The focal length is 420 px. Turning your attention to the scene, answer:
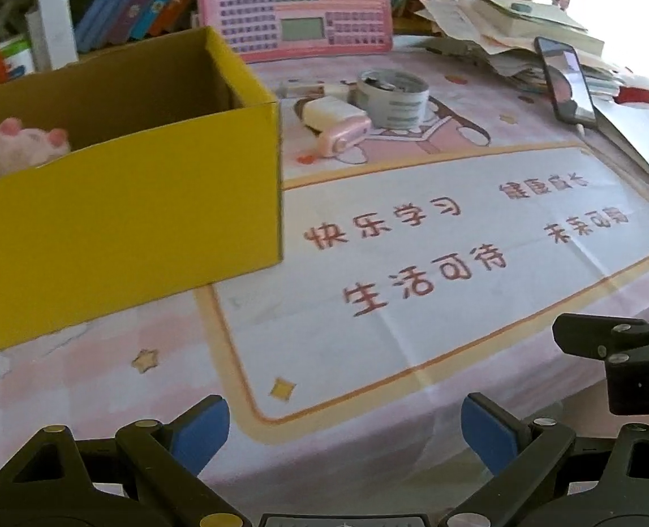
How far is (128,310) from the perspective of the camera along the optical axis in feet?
0.852

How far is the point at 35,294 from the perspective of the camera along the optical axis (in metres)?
0.217

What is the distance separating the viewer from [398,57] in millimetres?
658

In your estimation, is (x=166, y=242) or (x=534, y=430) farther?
(x=166, y=242)

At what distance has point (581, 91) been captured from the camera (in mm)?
520

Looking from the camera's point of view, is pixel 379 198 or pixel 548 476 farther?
pixel 379 198

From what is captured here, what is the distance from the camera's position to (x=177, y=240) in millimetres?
242

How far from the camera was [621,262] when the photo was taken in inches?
12.69

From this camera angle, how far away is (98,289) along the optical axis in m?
0.239

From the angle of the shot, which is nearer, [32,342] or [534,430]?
[534,430]

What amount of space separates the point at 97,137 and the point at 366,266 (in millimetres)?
297

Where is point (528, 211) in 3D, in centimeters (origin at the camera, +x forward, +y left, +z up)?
(36.2, -19.0, 5.1)

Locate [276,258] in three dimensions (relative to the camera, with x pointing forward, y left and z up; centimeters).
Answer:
(29.0, 3.3, 0.3)

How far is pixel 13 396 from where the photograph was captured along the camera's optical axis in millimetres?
206

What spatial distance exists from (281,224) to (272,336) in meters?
0.071

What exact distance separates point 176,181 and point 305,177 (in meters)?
0.174

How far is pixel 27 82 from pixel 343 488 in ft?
1.395

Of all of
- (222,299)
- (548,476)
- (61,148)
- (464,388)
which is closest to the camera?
(548,476)

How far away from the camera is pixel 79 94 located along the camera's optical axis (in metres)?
0.329

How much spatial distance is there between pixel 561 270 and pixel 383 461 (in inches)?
8.37

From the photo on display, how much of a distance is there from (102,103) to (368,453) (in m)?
0.377

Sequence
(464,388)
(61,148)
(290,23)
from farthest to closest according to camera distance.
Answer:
(290,23) → (61,148) → (464,388)

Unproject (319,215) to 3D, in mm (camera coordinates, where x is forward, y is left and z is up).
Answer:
(335, 4, 38)
